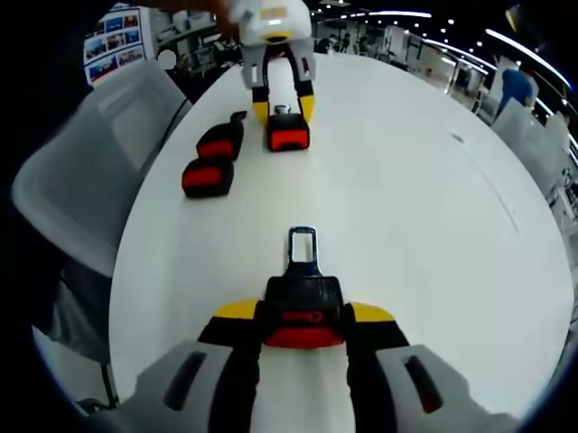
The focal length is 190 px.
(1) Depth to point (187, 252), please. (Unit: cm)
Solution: That's 14.7 cm.
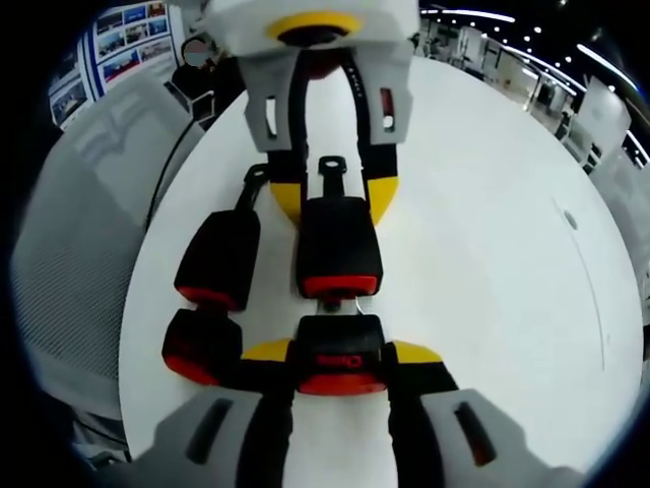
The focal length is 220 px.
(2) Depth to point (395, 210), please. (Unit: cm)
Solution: That's 18.0 cm.
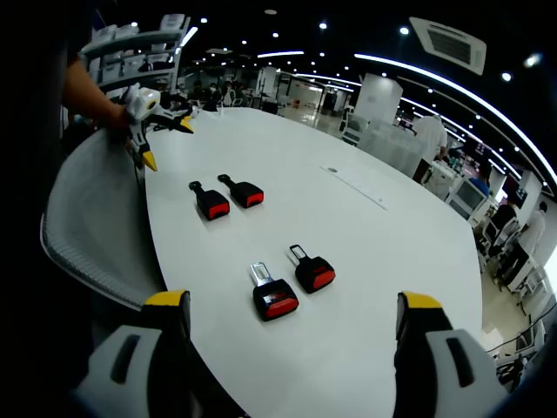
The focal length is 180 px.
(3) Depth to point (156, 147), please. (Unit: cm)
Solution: That's 58.3 cm.
